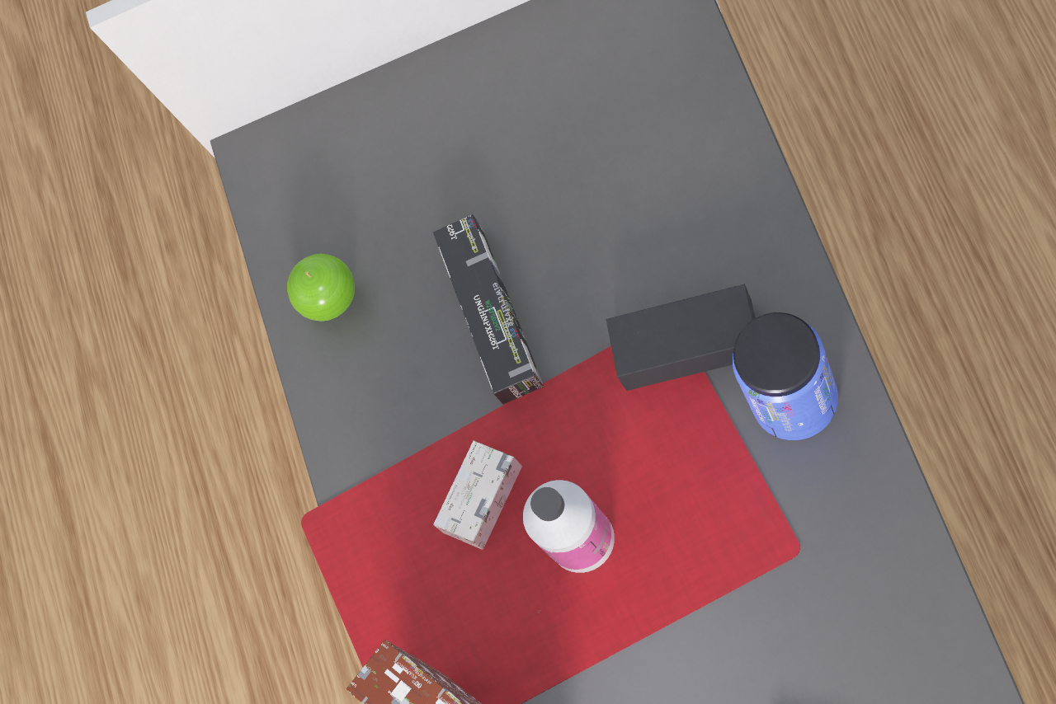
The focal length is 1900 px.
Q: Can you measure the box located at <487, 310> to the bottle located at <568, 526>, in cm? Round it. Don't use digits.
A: twenty-nine centimetres
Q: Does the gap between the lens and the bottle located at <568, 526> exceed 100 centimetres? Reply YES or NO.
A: YES
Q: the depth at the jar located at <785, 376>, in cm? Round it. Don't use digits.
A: one hundred seventy-seven centimetres
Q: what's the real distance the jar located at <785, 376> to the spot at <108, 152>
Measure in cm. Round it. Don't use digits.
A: one hundred eighty-five centimetres
